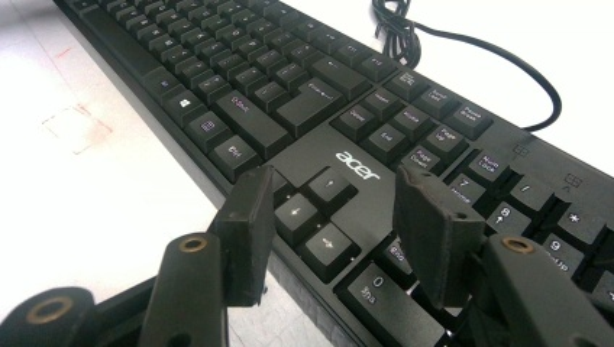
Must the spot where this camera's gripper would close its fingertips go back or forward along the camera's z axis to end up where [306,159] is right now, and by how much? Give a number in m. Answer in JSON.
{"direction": "forward", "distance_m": 0.035}

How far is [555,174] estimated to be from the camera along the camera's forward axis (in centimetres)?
13.6

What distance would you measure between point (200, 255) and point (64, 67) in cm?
24.2

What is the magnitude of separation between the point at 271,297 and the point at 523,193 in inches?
4.37

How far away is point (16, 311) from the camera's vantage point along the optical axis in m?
0.053

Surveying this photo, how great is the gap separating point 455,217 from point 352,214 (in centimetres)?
6.3

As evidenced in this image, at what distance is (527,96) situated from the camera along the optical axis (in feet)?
0.645

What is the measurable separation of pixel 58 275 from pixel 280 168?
0.345 ft

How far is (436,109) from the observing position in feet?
0.519

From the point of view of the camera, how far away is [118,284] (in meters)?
0.131

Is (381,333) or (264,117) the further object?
(264,117)

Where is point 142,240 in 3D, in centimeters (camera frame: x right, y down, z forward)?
(-7.5, 3.1, 14.3)

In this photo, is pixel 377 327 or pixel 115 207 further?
pixel 115 207

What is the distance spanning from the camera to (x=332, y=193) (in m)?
0.133

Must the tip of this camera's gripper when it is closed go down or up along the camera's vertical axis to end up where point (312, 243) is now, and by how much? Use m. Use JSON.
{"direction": "down", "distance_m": 0.020}

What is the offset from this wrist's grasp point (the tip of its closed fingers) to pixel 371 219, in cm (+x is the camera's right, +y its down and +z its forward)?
(1.8, 1.2, 1.6)

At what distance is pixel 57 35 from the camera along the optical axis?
25.4 cm

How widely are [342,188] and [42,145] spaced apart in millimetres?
176

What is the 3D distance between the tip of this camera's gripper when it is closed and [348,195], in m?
0.024

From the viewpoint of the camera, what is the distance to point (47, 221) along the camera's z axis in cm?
15.0

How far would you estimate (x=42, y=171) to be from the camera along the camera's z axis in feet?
0.554

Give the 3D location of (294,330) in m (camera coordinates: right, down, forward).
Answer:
(-0.004, 0.060, 0.119)

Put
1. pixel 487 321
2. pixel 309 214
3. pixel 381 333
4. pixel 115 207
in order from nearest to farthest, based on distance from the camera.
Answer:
pixel 487 321 < pixel 381 333 < pixel 309 214 < pixel 115 207

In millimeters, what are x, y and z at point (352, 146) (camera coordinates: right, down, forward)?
(22, -13, 151)

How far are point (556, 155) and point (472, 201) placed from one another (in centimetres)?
5.3

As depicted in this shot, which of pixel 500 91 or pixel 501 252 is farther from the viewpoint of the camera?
pixel 500 91

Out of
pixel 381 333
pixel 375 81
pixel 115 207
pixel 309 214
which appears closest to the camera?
pixel 381 333
